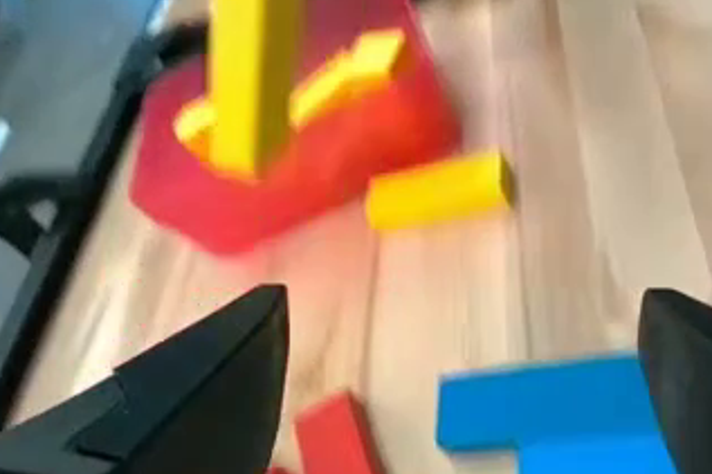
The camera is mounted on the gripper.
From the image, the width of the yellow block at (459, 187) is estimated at three centimetres.
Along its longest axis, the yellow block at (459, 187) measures eight centimetres.
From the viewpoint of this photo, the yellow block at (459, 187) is thirty-seven centimetres away.
